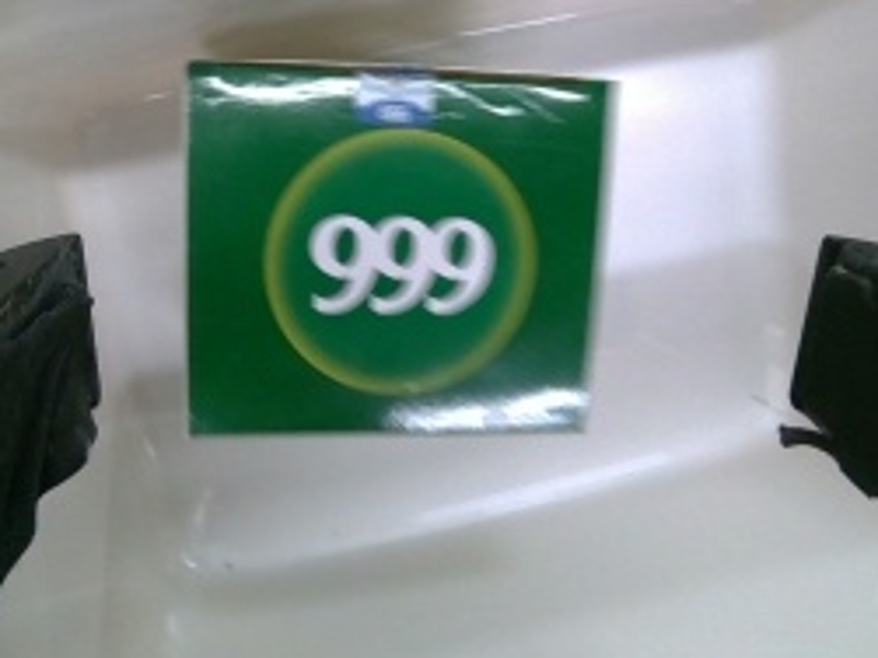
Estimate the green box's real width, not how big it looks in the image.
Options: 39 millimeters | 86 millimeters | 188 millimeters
86 millimeters
